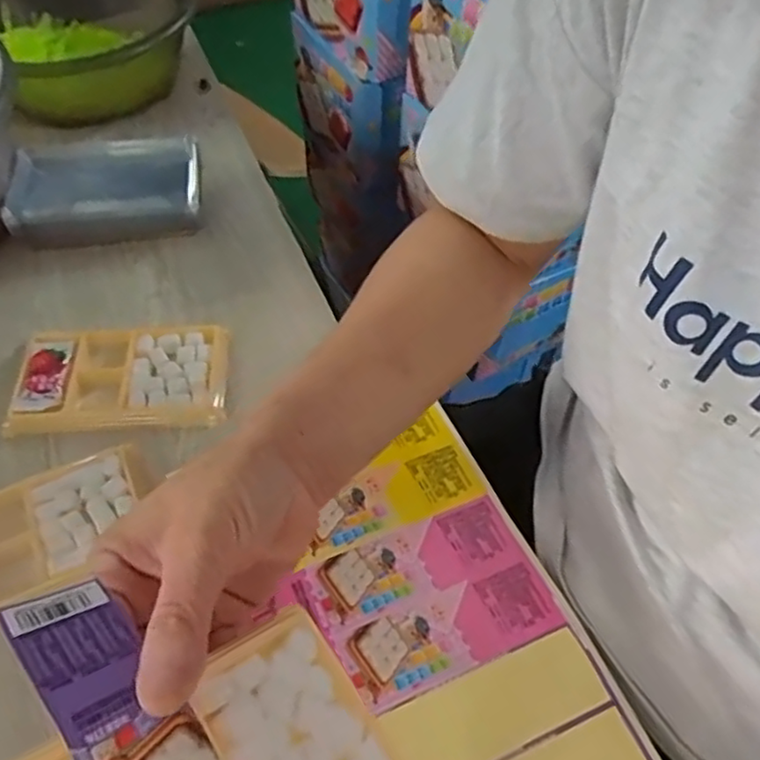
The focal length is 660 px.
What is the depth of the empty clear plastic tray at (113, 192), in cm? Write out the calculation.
Edge pixels: (4, 198), (201, 185)
True span ≈ 15.5 cm
Span in the image = sqrt((201 - 4)^2 + (198 - 185)^2) = 197 px
Distance from the camera = focal length * true span / span in the image = 660 * 15.5 / 197 = 51.9 cm
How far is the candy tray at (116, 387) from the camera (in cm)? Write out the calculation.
Edge pixels: (14, 384), (227, 374)
True span ≈ 13.8 cm
Span in the image = sqrt((227 - 14)^2 + (384 - 374)^2) = 213 px
Distance from the camera = focal length * true span / span in the image = 660 * 13.8 / 213 = 42.8 cm
